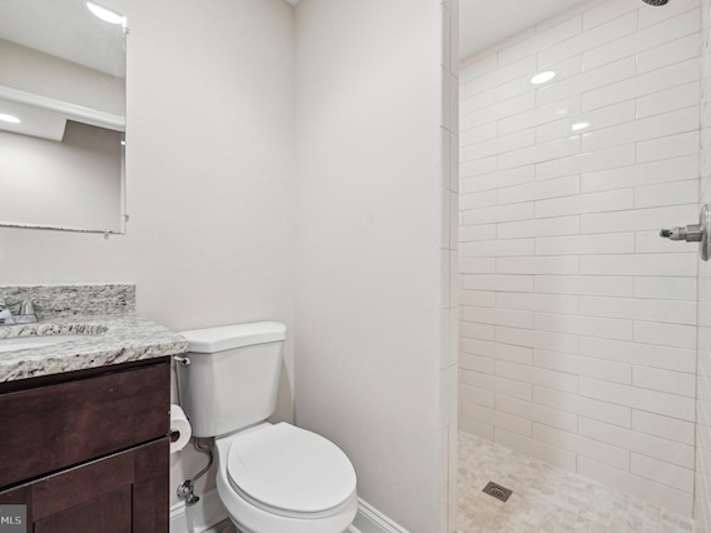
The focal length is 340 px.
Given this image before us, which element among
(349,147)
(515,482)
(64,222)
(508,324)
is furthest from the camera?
(508,324)

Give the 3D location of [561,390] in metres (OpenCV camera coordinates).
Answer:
(1.07, 0.65, 1.83)

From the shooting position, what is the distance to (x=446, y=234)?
1161 mm

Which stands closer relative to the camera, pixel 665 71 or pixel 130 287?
pixel 130 287

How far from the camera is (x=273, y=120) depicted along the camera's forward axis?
1640 millimetres

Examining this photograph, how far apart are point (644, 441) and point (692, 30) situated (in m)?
1.77

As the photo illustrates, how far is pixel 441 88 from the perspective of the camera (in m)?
1.14

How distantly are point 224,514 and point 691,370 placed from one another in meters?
2.06

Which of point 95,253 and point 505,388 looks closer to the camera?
point 95,253

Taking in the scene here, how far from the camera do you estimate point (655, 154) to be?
62.1 inches

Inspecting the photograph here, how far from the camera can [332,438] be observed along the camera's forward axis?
1.51 meters

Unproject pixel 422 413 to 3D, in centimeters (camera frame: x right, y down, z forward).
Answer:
(23, 51, 119)

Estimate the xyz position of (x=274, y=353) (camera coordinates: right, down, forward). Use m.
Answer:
(-0.34, 0.36, 1.39)

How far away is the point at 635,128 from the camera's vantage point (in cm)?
162

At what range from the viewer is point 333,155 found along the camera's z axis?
59.4 inches

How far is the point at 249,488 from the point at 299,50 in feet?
6.13

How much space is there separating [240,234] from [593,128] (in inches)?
70.2

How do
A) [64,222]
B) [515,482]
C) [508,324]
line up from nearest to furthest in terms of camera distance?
[64,222] < [515,482] < [508,324]

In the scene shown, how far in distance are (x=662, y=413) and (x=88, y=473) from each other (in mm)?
2093

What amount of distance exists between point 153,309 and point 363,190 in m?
0.93

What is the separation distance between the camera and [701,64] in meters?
1.36

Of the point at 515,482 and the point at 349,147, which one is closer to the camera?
the point at 349,147

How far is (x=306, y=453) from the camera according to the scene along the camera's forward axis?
3.82 ft
